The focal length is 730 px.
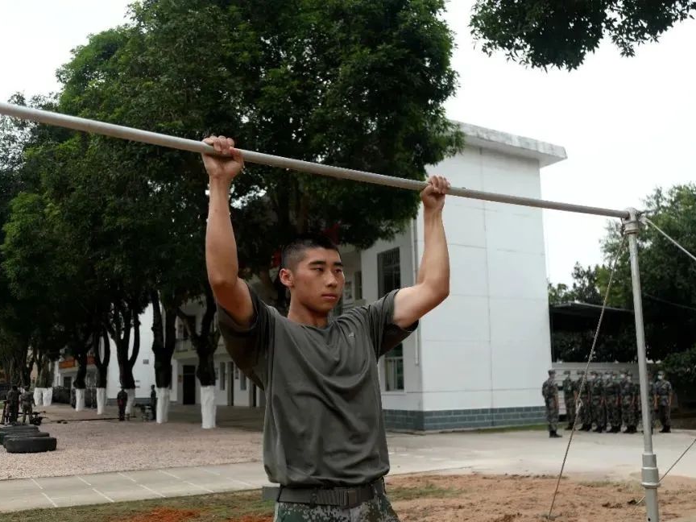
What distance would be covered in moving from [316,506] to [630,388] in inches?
650

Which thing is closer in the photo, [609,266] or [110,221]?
[110,221]

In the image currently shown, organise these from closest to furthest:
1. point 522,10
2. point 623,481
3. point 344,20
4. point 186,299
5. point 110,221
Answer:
point 522,10, point 623,481, point 344,20, point 110,221, point 186,299

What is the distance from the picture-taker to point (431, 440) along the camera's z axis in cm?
1657

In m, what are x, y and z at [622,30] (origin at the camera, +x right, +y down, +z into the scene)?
(3.08, -2.60, 8.23)

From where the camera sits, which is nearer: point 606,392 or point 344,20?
point 344,20

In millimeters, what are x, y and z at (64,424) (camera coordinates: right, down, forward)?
(-9664, 5551, 24680)

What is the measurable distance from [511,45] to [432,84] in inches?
222

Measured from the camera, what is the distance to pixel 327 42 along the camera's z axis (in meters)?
13.4

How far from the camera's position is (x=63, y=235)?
18.1 metres

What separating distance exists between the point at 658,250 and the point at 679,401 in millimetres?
5736

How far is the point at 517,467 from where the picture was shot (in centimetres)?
1146

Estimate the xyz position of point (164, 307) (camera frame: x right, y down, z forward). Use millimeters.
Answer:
(-5660, 1430, 22432)

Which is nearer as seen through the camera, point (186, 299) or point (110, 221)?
point (110, 221)

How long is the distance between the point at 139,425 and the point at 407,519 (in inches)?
685

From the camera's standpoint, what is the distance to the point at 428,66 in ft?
44.9

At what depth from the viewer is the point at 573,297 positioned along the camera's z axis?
3661cm

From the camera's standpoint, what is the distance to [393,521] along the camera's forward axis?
2.54 metres

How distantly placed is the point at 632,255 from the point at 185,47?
9993mm

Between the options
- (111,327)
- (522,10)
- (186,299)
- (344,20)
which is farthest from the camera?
(111,327)

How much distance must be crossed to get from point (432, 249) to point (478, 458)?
1053cm

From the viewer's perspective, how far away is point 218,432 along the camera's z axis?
1923cm

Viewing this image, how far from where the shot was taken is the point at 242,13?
45.9 ft
